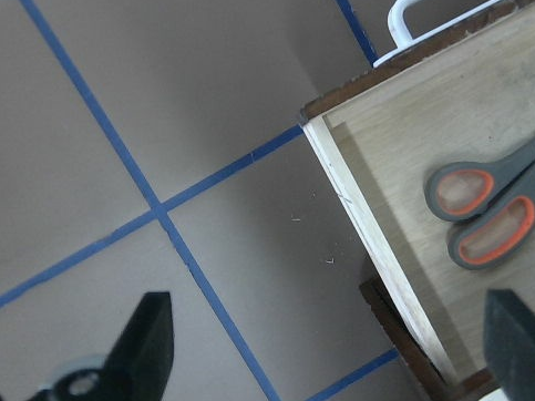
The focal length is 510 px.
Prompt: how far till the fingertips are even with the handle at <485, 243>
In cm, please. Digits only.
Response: 19.8

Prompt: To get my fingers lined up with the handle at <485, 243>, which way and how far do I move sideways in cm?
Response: right by 12.8

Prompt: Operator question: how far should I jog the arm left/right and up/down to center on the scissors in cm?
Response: right by 10.9, then up by 1.3

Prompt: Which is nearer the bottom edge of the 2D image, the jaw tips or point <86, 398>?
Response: point <86, 398>

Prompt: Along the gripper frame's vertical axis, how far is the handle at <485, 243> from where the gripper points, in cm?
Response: down by 2.5

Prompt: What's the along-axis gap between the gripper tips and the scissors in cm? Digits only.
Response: 19.6

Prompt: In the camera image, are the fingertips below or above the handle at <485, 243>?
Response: below

